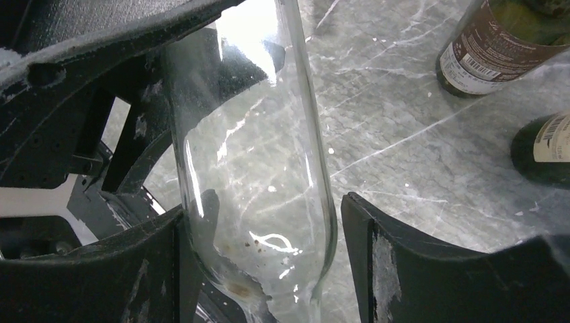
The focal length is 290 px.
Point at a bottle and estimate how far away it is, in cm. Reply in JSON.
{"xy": [541, 141], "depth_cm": 25.6}
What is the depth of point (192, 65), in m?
0.115
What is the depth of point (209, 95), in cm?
11.5
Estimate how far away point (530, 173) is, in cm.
28.8
